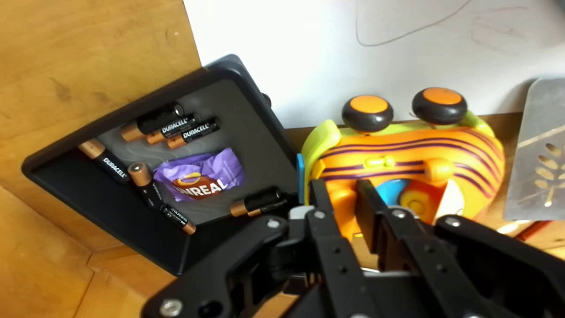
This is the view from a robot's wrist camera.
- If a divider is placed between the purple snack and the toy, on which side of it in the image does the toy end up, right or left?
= right
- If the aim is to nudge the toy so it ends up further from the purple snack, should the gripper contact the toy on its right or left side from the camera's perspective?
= left
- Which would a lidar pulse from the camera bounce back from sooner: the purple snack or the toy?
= the toy
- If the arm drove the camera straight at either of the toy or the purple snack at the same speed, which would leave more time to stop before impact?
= the purple snack
